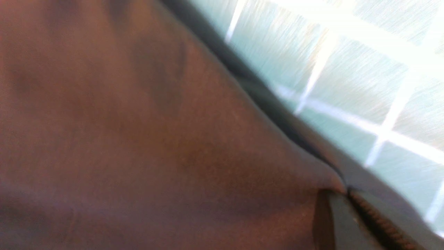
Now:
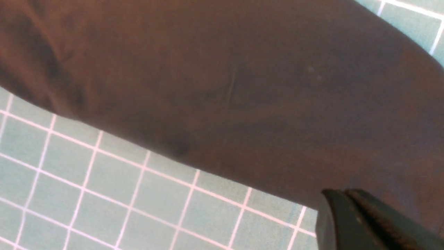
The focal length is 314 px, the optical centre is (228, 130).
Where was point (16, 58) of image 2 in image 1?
out of view
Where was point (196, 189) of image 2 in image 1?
out of view
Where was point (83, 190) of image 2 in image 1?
out of view
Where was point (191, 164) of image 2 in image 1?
out of view
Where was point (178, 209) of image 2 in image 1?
out of view
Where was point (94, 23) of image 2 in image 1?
out of view
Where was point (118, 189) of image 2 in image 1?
out of view
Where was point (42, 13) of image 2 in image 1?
out of view
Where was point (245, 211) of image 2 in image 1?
out of view
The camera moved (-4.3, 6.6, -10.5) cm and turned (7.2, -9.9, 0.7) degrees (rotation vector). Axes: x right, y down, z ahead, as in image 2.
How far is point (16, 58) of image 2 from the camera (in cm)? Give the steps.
Same point in image 1: out of view, so can't triangulate
Depth by eye ≈ 29.7 cm
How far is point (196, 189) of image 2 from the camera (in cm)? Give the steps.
Same point in image 1: out of view, so can't triangulate
Depth by eye ≈ 28.0 cm
